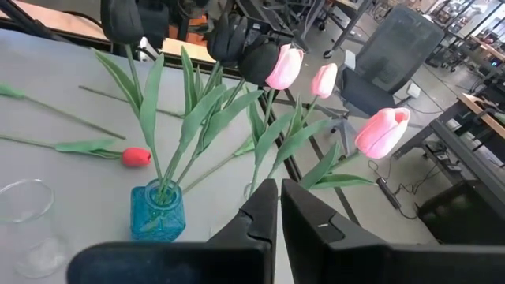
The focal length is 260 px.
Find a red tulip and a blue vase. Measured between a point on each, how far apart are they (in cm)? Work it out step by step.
Red tulip: pixel (136, 158), depth ≈ 44.2 cm
Blue vase: pixel (158, 219), depth ≈ 31.6 cm
Difference across the image ≈ 11.1 cm
Depth difference = 44.2 − 31.6 = 12.6 cm
Total distance = √(difference across the image² + depth difference²) = √(11.1² + 12.6²) = 16.8 cm
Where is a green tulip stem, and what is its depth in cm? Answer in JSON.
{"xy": [88, 89], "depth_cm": 52.5}
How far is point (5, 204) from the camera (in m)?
0.237
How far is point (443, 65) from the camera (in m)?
5.297
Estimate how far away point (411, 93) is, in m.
1.923
